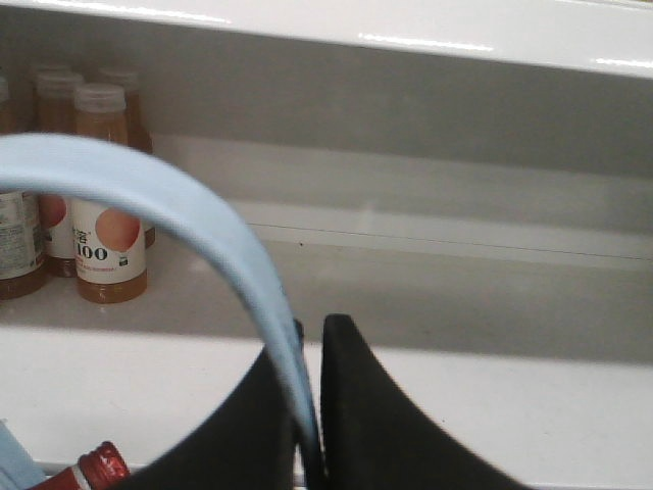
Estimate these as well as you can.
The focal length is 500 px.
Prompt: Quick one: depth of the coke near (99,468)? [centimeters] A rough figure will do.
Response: ~26 cm

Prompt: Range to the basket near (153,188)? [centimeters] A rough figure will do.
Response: ~8 cm

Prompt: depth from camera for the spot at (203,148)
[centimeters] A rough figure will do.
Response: ~60 cm

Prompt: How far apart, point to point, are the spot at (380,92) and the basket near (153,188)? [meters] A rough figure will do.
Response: ~0.52 m

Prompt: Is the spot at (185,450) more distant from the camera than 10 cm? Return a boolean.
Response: False

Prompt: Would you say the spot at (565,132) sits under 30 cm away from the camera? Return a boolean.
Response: False

